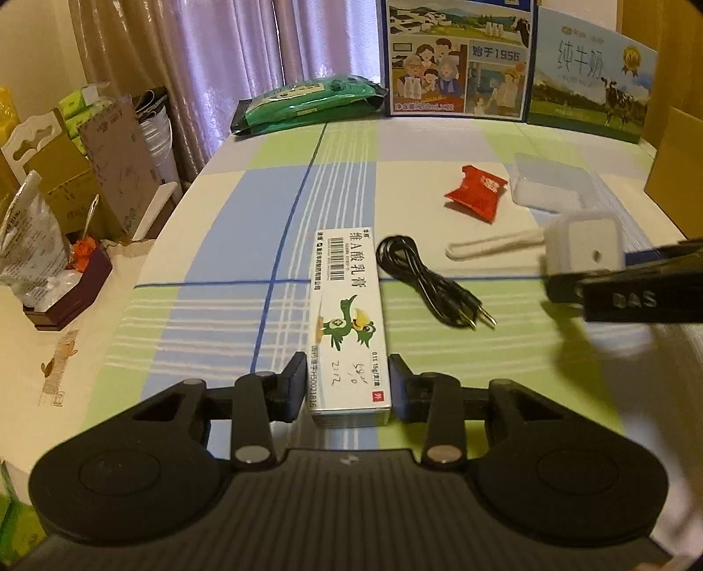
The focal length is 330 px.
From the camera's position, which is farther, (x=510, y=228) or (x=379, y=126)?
(x=379, y=126)

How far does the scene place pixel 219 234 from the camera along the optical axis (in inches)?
10.58

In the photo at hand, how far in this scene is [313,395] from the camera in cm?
13.3

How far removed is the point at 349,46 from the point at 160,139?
84.8cm

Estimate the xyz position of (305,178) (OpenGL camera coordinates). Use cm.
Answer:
(-4.5, 10.3, -31.9)

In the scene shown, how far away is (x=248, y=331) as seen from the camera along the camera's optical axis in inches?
7.83

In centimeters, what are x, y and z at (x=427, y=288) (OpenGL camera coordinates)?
(4.9, -0.5, -20.3)

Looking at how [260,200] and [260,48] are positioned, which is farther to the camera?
[260,48]

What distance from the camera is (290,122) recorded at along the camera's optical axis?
0.417m

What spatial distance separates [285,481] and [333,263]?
0.140 metres

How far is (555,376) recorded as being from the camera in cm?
16.0

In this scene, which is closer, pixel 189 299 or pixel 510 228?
pixel 189 299

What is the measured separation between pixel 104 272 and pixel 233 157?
564 mm

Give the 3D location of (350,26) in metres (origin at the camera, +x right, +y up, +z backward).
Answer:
(0.004, 1.027, -1.031)

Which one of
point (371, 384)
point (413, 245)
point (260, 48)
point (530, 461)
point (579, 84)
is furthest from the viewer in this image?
point (260, 48)

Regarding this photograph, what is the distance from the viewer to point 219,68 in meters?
1.097

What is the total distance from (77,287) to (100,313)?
9.1cm

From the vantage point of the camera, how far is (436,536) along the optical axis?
0.039 m

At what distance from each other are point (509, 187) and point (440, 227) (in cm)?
10.9

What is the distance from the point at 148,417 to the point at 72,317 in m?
0.785

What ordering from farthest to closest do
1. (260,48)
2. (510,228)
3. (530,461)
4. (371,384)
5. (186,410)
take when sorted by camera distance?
(260,48)
(510,228)
(371,384)
(186,410)
(530,461)

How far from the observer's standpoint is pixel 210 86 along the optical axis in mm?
1142

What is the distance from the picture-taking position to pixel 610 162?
0.339 meters
